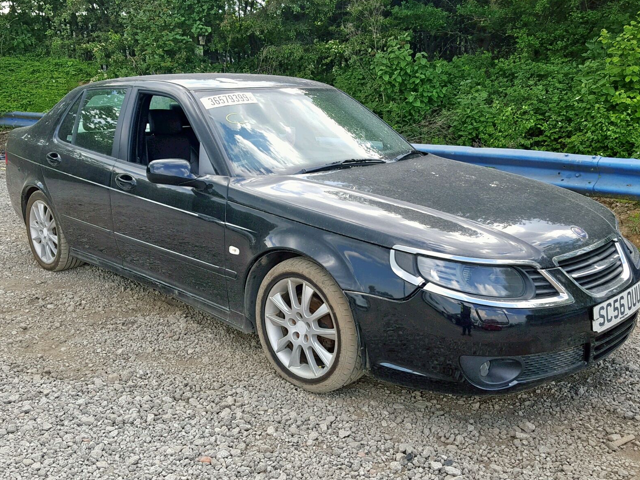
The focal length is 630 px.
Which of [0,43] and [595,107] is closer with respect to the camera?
[595,107]

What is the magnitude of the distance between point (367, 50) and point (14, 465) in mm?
9661

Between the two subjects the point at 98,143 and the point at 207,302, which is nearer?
the point at 207,302

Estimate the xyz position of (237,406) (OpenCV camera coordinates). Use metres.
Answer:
(-0.42, 0.84, 3.17)

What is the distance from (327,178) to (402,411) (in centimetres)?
130

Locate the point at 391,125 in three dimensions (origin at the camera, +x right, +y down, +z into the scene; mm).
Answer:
(1027, -1653, 9101)

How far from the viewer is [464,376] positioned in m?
2.74

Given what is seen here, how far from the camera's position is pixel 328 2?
12.4 metres

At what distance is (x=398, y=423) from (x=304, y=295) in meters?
0.76

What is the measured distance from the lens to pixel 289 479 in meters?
2.60

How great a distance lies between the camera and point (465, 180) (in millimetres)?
3546

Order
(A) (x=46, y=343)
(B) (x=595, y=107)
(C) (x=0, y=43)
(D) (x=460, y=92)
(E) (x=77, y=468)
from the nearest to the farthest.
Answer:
(E) (x=77, y=468) → (A) (x=46, y=343) → (B) (x=595, y=107) → (D) (x=460, y=92) → (C) (x=0, y=43)

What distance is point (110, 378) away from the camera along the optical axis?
11.4 ft

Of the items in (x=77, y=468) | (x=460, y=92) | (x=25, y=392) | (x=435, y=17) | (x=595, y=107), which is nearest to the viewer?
(x=77, y=468)

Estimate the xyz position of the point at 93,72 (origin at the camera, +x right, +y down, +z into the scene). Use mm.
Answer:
(-5539, -4099, 15398)

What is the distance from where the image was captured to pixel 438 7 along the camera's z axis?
12949 millimetres

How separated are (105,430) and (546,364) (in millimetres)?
2054

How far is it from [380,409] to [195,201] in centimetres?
153

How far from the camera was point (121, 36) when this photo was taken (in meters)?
14.0

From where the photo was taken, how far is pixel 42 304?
15.0ft

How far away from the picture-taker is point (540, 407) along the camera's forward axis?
10.2 ft

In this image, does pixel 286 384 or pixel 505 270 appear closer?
pixel 505 270

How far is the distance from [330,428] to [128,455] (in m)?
0.92
